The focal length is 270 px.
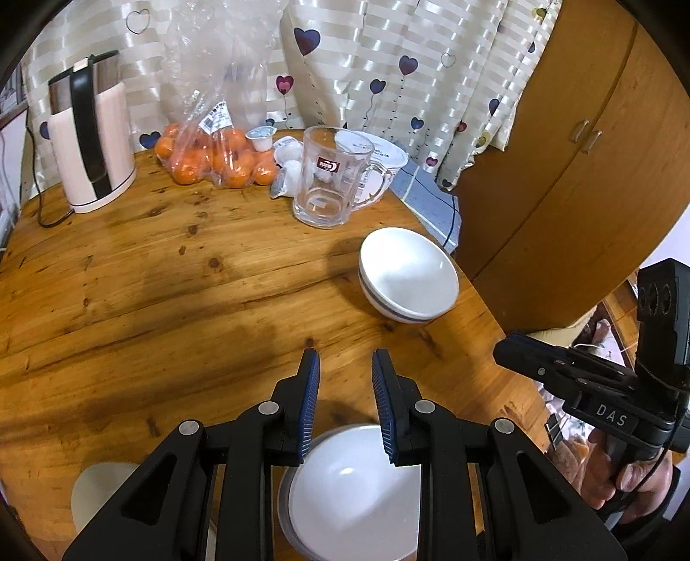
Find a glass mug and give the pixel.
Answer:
[330, 177]

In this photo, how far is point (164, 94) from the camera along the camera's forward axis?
0.294 metres

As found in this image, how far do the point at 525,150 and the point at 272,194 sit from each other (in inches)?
33.81

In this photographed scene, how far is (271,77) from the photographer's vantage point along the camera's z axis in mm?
419

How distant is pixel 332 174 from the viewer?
277mm

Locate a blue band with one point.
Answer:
(381, 304)

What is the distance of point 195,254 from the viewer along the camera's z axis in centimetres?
27.3

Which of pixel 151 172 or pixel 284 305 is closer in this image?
pixel 284 305

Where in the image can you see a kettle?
[93,138]

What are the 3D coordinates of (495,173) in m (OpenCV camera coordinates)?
(0.559, -0.425, 0.789)

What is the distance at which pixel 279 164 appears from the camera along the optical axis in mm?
379

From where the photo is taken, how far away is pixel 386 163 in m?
0.344

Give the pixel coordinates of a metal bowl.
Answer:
(358, 488)

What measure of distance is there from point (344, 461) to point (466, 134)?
942 mm

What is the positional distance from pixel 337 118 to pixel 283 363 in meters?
0.502

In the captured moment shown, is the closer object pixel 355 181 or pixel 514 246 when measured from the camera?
pixel 355 181

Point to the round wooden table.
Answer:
(151,281)

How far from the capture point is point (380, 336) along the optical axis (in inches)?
10.95

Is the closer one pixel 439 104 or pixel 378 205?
pixel 378 205

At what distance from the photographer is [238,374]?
217 mm

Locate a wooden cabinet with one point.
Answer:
(561,151)

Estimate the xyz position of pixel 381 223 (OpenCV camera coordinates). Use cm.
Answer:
(5.9, -9.9, 39.0)

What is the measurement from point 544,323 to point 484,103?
0.809 m
